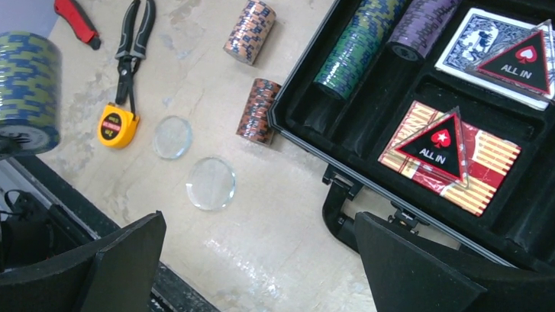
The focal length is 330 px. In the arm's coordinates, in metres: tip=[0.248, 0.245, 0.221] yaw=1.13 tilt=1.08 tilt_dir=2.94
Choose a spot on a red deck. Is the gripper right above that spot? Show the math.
Red deck: pixel (469, 168)
Going straight down, the gripper lands at: (343, 224)
Offset right in the image ≈ 0.109 m
Offset up in the image ≈ 0.041 m
Image right, in the arm's axes = (cos(yaw), sin(yaw)) = (cos(1.13), sin(1.13)) = (0.427, 0.904)
Image up, in the arm's axes = (-sin(yaw), cos(yaw)) = (-0.904, 0.427)
Move = offset right × image right + offset up × image up = 0.109 × (0.427, 0.904) + 0.041 × (-0.904, 0.427) = (0.009, 0.116) m
New position = tip + move = (0.248, 0.245) + (0.009, 0.116) = (0.257, 0.361) m
Length of the move = √(0.009² + 0.116²) = 0.116 m
Lined up (within 0.02 m)? 0.116 ≥ 0.02, so no
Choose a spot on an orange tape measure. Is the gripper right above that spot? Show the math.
Orange tape measure: pixel (117, 124)
Going straight down, the gripper lands at: (343, 224)
Offset right in the image ≈ -0.303 m
Offset up in the image ≈ 0.141 m
Image right, in the arm's axes = (cos(yaw), sin(yaw)) = (cos(1.13), sin(1.13)) = (0.427, 0.904)
Image up, in the arm's axes = (-sin(yaw), cos(yaw)) = (-0.904, 0.427)
Move = offset right × image right + offset up × image up = -0.303 × (0.427, 0.904) + 0.141 × (-0.904, 0.427) = (-0.257, -0.214) m
New position = tip + move = (0.248, 0.245) + (-0.257, -0.214) = (-0.009, 0.031) m
Length of the move = √((-0.257)² + (-0.214)²) = 0.334 m
Lined up (within 0.02 m)? 0.334 ≥ 0.02, so no
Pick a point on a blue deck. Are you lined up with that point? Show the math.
Blue deck: pixel (485, 42)
Going straight down, the gripper lands at: (343, 224)
Offset right in the image ≈ 0.139 m
Offset up in the image ≈ 0.153 m
Image right, in the arm's axes = (cos(yaw), sin(yaw)) = (cos(1.13), sin(1.13)) = (0.427, 0.904)
Image up, in the arm's axes = (-sin(yaw), cos(yaw)) = (-0.904, 0.427)
Move = offset right × image right + offset up × image up = 0.139 × (0.427, 0.904) + 0.153 × (-0.904, 0.427) = (-0.079, 0.191) m
New position = tip + move = (0.248, 0.245) + (-0.079, 0.191) = (0.169, 0.436) m
Length of the move = √((-0.079)² + 0.191²) = 0.207 m
Lined up (within 0.02 m)? 0.207 ≥ 0.02, so no
